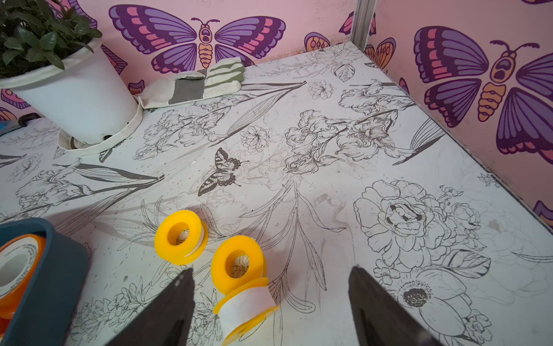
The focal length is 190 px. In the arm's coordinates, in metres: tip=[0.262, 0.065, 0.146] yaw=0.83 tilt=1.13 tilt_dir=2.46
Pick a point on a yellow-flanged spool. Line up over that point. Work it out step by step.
Yellow-flanged spool: at (246, 305)
Where the gripper would land: (290, 308)
Error right in the image: about -0.034 m
Error up in the image: about -0.003 m
Image right, in the arm's axes = (cos(yaw), sin(yaw)) = (cos(0.83), sin(0.83)) = (0.675, 0.738)
Image up, in the arm's axes = (-sin(yaw), cos(yaw)) = (-0.738, 0.675)
Move = error right * image right + error up * image up = -0.034 * (0.675, 0.738) + (-0.003) * (-0.738, 0.675) = (-0.021, -0.027) m
Goal = tip + move = (0.262, 0.065) + (-0.021, -0.027) = (0.241, 0.038) m
Distance to move = sqrt((-0.021)^2 + (-0.027)^2) = 0.034 m
Lined up before moving (within 0.02 m)? 0.034 >= 0.02, so no
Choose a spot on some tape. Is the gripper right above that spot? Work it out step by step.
Tape: at (183, 253)
Where the gripper would land: (290, 308)
Error right in the image: about -0.120 m
Error up in the image: about 0.049 m
Image right, in the arm's axes = (cos(yaw), sin(yaw)) = (cos(0.83), sin(0.83)) = (0.675, 0.738)
Image up, in the arm's axes = (-sin(yaw), cos(yaw)) = (-0.738, 0.675)
Move = error right * image right + error up * image up = -0.120 * (0.675, 0.738) + 0.049 * (-0.738, 0.675) = (-0.117, -0.055) m
Goal = tip + move = (0.262, 0.065) + (-0.117, -0.055) = (0.145, 0.010) m
Distance to move = sqrt((-0.117)^2 + (-0.055)^2) = 0.129 m
Lined up (within 0.02 m)? 0.129 >= 0.02, so no
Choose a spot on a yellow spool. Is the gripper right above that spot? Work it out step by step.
Yellow spool: at (240, 245)
Where the gripper would land: (290, 308)
Error right in the image: about -0.052 m
Error up in the image: about 0.054 m
Image right, in the arm's axes = (cos(yaw), sin(yaw)) = (cos(0.83), sin(0.83)) = (0.675, 0.738)
Image up, in the arm's axes = (-sin(yaw), cos(yaw)) = (-0.738, 0.675)
Move = error right * image right + error up * image up = -0.052 * (0.675, 0.738) + 0.054 * (-0.738, 0.675) = (-0.075, -0.002) m
Goal = tip + move = (0.262, 0.065) + (-0.075, -0.002) = (0.187, 0.063) m
Distance to move = sqrt((-0.075)^2 + (-0.002)^2) = 0.075 m
Lined up (within 0.02 m)? 0.075 >= 0.02, so no
